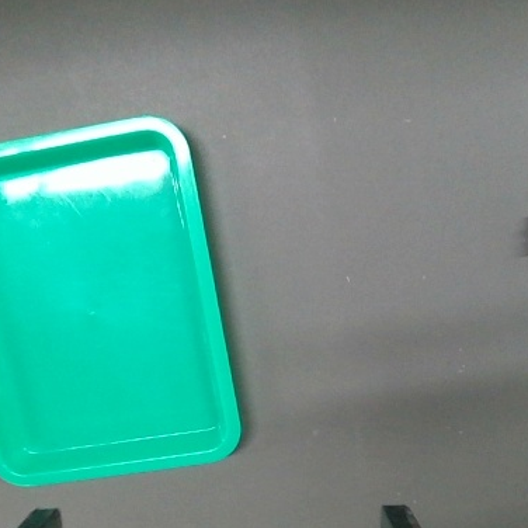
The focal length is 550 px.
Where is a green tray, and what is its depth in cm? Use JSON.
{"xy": [65, 240], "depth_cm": 52.9}
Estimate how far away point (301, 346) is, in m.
0.543
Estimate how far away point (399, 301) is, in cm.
52.8
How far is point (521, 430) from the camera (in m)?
0.552
